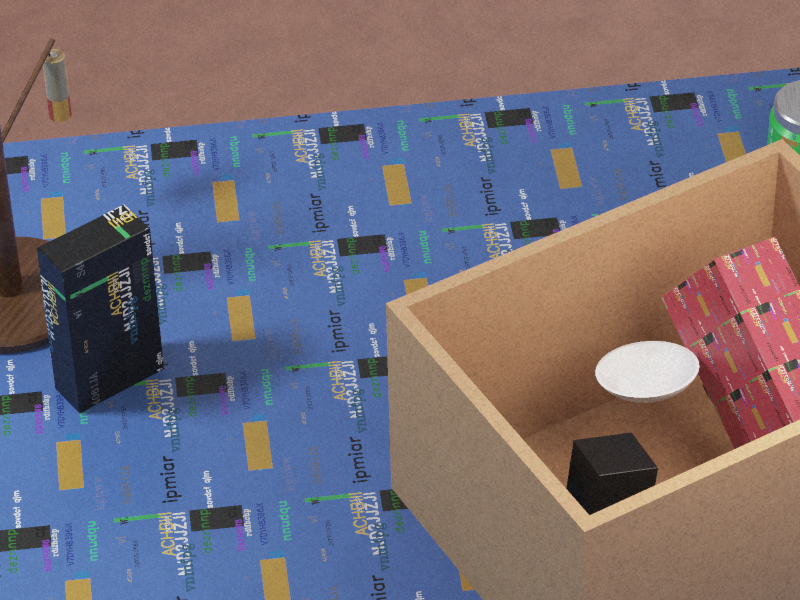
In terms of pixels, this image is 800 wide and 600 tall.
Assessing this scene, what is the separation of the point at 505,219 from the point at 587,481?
1.601ft

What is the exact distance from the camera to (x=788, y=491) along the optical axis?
8.055 ft

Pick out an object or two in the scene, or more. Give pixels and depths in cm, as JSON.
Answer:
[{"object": "cube", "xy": [608, 470], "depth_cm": 249.2}, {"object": "bowl", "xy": [647, 371], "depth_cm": 260.7}]

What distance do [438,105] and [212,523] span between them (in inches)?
23.57

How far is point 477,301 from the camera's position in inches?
101.28

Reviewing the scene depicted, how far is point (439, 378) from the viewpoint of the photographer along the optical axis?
248.9cm

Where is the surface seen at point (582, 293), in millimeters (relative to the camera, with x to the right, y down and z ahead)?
(157, -6, 2639)

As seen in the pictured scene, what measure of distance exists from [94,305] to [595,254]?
1.449 ft

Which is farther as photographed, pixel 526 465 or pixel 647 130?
pixel 647 130

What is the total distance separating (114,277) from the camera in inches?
105.70

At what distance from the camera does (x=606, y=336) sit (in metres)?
2.693

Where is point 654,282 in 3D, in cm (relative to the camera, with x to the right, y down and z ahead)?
(22.2, -1.5, 268.3)

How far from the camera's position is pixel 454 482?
254.4 centimetres

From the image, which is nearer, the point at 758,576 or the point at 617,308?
the point at 758,576

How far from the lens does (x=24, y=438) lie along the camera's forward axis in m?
2.735

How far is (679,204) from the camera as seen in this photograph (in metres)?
2.636

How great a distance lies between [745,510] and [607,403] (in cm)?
33.1

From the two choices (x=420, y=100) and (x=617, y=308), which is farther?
(x=420, y=100)
